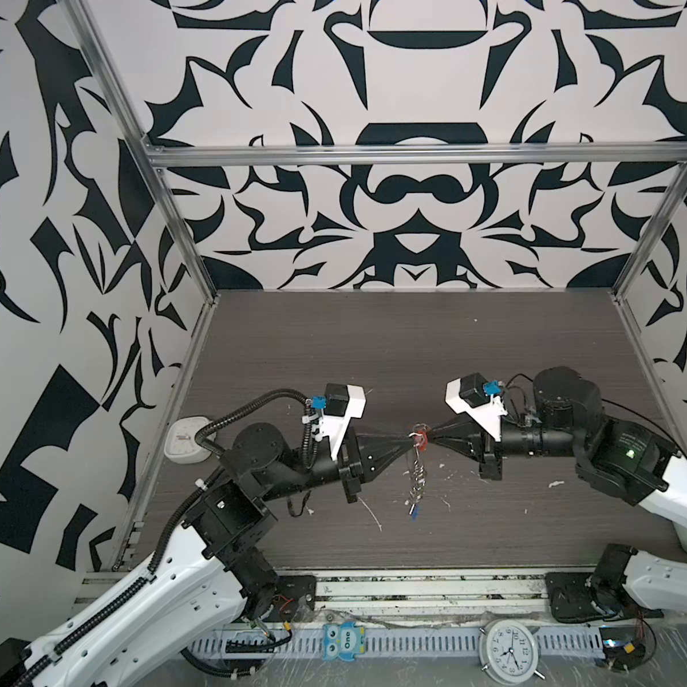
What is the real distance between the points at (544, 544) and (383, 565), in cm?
30.0
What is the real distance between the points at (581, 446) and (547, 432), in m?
0.045
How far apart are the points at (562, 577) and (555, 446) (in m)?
0.392
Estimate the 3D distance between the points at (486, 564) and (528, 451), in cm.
36.7
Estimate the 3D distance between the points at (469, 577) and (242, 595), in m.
0.393
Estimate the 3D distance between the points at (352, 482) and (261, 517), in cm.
11.3
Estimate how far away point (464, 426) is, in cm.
56.9
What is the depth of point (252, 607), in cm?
65.2
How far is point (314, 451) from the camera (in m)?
0.553
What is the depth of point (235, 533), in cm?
49.7
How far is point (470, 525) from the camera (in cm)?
83.9
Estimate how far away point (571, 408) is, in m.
0.485
